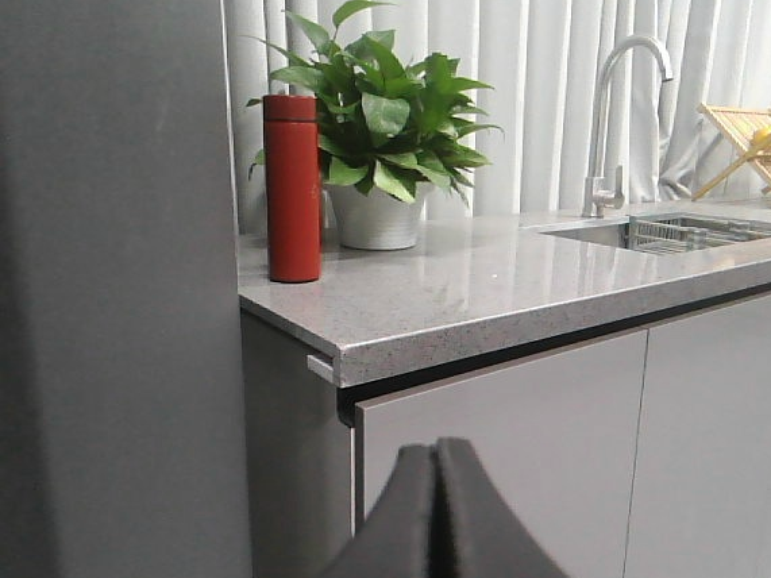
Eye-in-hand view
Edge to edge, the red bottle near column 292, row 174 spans 0.07 meters.
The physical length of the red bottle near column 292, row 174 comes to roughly 0.23 meters.
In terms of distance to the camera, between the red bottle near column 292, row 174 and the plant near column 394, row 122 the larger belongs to the plant.
